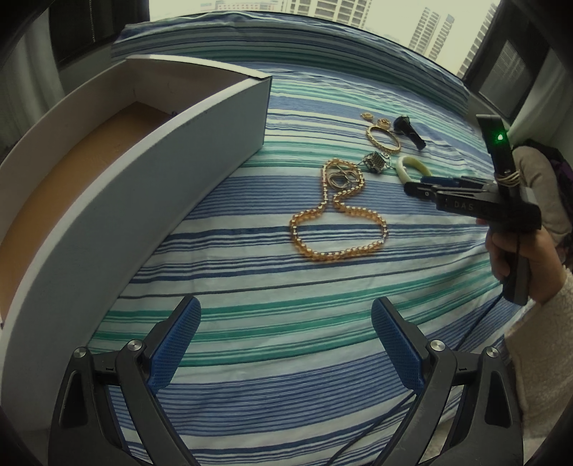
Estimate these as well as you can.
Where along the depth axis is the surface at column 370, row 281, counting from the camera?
206 millimeters
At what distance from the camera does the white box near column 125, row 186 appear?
115 millimeters
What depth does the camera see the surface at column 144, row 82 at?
246 millimeters
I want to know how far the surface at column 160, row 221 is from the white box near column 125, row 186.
61 millimeters
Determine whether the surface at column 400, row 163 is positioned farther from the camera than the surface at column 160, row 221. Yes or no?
Yes
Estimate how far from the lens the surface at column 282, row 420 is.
136 millimeters
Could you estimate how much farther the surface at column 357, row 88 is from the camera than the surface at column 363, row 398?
273 millimeters
